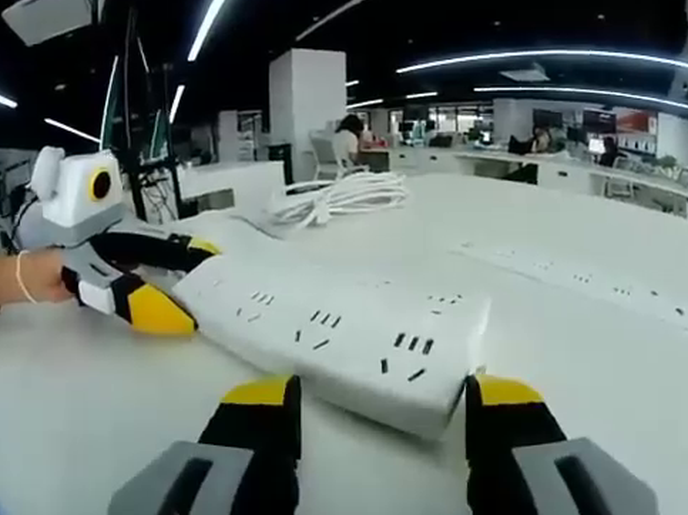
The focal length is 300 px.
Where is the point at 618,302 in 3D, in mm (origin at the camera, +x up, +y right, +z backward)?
(-38, 210, -158)

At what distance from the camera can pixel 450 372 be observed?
112 mm

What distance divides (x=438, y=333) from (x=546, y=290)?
5.15 inches

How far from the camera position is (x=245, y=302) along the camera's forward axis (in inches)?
6.87

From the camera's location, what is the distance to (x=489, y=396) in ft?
0.287

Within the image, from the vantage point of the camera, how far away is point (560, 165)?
1.601 meters

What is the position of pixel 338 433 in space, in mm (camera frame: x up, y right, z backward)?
(-74, -4, -111)

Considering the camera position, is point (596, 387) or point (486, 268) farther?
point (486, 268)

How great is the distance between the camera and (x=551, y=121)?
360.6 cm

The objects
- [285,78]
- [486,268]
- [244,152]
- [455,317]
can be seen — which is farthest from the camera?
[244,152]

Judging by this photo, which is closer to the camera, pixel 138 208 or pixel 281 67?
pixel 138 208

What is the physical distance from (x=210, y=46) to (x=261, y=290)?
518.2 centimetres

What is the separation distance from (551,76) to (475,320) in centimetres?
545.1

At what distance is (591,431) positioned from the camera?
8.0 centimetres

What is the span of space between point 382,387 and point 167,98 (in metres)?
1.804

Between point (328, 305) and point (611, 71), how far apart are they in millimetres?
5427

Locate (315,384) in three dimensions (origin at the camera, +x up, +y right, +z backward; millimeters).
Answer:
(-59, -14, -131)

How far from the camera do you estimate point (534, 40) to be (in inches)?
109.54

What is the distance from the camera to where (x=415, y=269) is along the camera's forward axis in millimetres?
257

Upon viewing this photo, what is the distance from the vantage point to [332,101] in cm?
426.5

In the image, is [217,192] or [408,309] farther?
[217,192]

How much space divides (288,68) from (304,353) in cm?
493.0

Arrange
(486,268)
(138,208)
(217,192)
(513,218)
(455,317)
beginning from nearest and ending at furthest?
(455,317) → (486,268) → (513,218) → (138,208) → (217,192)
